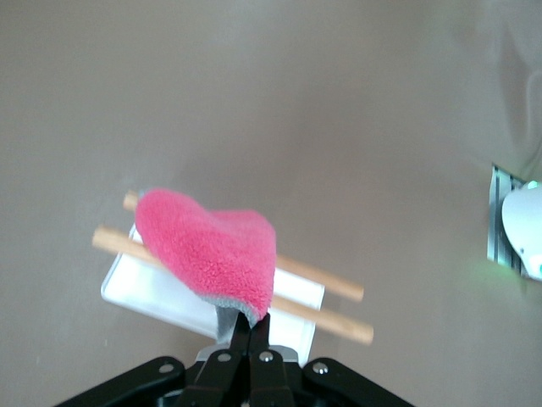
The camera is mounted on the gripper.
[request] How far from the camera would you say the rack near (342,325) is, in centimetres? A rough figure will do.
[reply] 34
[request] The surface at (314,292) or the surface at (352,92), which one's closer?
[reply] surface at (314,292)
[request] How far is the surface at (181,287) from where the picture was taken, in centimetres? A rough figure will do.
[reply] 36
